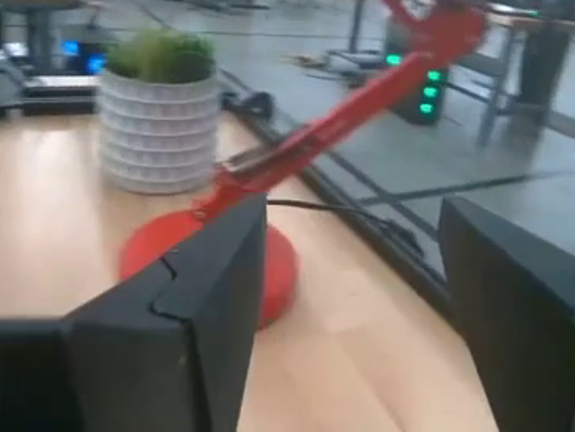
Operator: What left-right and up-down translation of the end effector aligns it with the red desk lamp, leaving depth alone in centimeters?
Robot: That's 9.7 cm to the right and 0.2 cm up.
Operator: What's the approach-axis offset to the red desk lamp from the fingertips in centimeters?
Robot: Roughly 29.3 cm.
